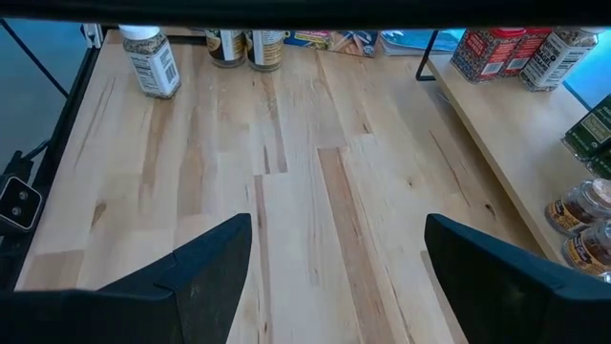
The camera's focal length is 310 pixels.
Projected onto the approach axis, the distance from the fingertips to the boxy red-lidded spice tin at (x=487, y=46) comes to 364 mm.
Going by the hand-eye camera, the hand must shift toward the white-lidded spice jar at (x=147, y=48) up.
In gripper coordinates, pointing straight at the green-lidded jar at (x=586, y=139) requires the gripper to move down.
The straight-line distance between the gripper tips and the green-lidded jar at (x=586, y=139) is 429 mm.
